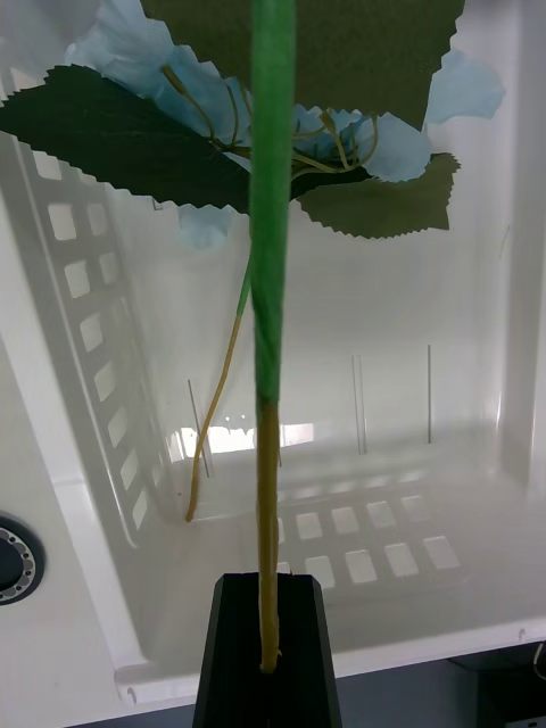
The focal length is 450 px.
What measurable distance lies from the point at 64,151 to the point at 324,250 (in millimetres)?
156

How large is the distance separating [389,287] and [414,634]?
0.196 meters

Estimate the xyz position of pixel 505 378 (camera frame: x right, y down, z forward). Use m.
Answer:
(0.160, 0.009, 0.303)

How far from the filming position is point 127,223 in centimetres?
25.4

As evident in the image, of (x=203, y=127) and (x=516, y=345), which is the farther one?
(x=516, y=345)

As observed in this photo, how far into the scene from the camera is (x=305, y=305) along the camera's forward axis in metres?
0.279

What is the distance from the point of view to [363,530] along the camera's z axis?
0.972 feet

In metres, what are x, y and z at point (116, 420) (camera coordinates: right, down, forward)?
(-0.080, 0.029, 0.231)

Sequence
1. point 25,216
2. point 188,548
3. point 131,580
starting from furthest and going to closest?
point 188,548 > point 131,580 > point 25,216

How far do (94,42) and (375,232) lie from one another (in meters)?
0.169

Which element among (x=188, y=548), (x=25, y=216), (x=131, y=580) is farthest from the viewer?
(x=188, y=548)

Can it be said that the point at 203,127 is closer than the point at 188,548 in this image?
Yes

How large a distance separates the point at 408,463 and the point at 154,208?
0.790ft

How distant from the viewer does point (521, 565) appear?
256 mm

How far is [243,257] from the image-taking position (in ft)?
0.874

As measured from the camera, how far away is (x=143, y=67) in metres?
0.170

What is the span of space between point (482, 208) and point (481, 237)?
17mm

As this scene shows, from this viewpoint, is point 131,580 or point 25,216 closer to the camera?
point 25,216

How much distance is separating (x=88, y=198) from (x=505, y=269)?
248mm

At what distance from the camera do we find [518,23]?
23.5 cm

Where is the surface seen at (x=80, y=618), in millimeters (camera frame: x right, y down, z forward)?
(-153, 204, 355)

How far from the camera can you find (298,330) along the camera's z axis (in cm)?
28.4

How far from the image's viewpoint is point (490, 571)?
0.841 ft
